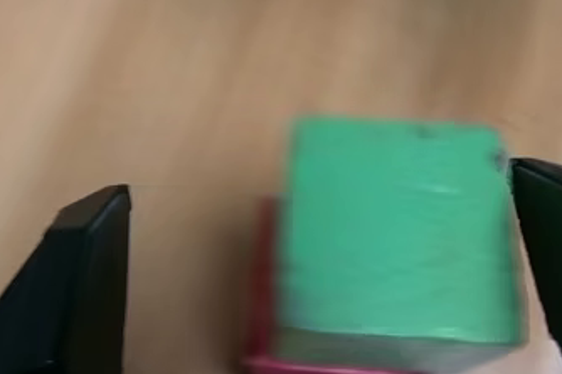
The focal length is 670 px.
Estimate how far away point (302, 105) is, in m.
0.22
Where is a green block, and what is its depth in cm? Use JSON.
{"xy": [397, 278], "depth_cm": 11.3}
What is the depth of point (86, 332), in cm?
8.7
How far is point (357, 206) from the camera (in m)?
0.12
